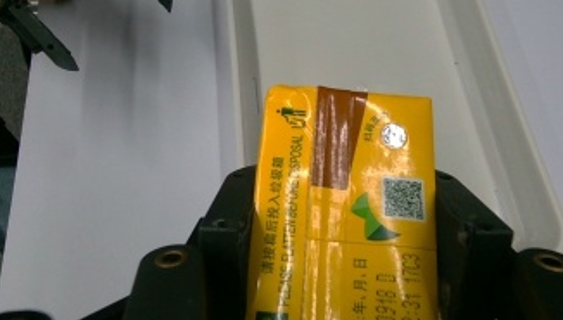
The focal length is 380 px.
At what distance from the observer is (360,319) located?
0.074m

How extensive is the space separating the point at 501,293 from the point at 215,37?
31.4 cm

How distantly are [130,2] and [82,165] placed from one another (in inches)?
6.25

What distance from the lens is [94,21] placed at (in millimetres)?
338

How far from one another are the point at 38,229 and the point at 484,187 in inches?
12.92

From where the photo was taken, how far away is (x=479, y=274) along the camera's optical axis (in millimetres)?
68

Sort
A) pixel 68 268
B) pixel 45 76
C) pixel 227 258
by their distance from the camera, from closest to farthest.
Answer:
1. pixel 227 258
2. pixel 68 268
3. pixel 45 76

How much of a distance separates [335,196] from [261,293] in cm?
2.6

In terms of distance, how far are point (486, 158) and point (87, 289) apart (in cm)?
30.8

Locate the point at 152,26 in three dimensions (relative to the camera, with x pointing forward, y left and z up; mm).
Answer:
(338, 113, 117)

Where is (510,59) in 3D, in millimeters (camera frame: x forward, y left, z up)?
(332, -209, 91)

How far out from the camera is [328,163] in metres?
0.085

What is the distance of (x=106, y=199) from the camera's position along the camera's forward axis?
278 millimetres

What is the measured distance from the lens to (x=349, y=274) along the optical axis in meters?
0.077

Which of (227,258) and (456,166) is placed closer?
(227,258)

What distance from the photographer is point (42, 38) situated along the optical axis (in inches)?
8.87

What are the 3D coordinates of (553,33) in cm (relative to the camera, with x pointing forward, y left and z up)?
(34.4, -25.9, 12.0)

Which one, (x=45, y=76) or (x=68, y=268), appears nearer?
(x=68, y=268)

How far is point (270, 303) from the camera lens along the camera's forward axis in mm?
75

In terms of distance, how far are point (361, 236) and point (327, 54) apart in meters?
0.275

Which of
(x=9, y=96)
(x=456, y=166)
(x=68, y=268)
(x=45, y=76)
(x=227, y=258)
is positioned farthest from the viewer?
(x=9, y=96)

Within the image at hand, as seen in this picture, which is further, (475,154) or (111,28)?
(111,28)

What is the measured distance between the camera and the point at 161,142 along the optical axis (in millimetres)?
297
